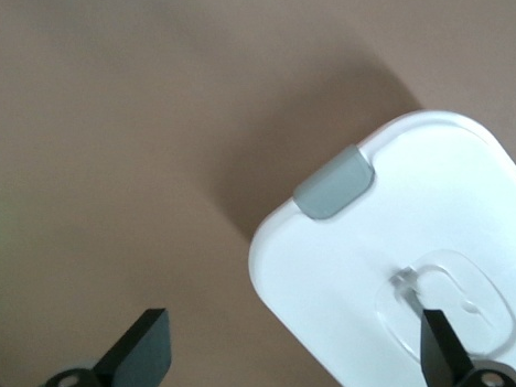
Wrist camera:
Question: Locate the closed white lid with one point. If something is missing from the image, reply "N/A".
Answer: (451, 237)

